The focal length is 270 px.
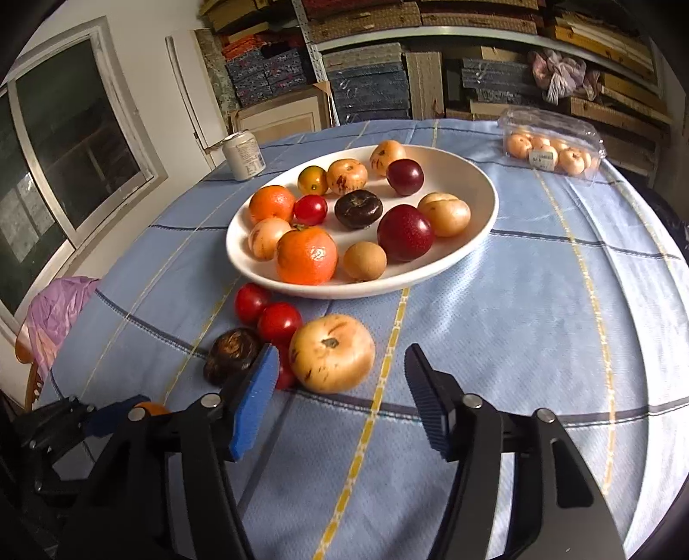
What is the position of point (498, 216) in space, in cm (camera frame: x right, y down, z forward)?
(15.5, -6.5, 22.1)

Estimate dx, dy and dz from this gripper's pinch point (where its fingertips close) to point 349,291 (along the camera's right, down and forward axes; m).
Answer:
(0.004, -0.032, 0.021)

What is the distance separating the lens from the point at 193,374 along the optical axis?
178mm

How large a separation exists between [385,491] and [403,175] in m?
0.259

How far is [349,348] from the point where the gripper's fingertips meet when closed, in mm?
6

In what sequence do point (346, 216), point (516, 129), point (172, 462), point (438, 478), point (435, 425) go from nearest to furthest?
point (435, 425) → point (438, 478) → point (172, 462) → point (346, 216) → point (516, 129)

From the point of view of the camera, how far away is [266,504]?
0.105m

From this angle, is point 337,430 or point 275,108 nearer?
point 337,430

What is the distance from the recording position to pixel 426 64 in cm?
86.4

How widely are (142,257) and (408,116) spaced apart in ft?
4.189

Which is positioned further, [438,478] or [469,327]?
[469,327]

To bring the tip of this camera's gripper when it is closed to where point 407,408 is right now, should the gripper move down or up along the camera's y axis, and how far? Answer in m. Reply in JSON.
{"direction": "down", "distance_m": 0.033}

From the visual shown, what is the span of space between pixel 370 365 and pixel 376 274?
65 mm

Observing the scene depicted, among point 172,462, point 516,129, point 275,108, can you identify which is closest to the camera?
point 172,462

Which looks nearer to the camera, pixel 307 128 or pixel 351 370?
pixel 351 370

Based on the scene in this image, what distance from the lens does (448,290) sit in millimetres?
179

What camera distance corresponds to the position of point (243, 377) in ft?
0.301

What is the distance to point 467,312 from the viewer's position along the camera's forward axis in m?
0.163

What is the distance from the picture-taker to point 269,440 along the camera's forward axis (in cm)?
13.5

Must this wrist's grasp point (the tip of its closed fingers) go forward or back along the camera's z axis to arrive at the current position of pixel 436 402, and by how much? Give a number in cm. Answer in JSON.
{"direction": "back", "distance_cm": 5.2}

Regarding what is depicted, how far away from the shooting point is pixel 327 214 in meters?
0.268

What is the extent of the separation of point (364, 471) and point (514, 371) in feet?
0.338

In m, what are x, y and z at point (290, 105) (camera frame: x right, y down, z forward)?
(-0.259, -0.925, 1.136)

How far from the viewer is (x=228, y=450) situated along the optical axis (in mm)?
61

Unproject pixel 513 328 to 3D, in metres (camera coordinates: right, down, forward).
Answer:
(0.113, 0.030, 0.145)

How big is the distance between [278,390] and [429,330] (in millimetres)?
104

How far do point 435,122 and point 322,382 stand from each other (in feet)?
1.772
